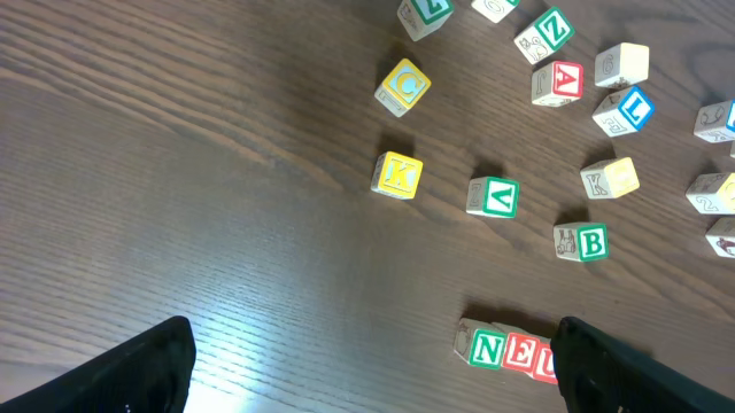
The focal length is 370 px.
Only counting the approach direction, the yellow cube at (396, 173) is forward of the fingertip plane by 19.9 centimetres.
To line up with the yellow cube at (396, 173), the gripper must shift right.
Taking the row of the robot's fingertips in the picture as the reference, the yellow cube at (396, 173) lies above it.
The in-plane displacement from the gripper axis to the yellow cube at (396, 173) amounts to 2.0 centimetres to the right and 3.2 centimetres down.
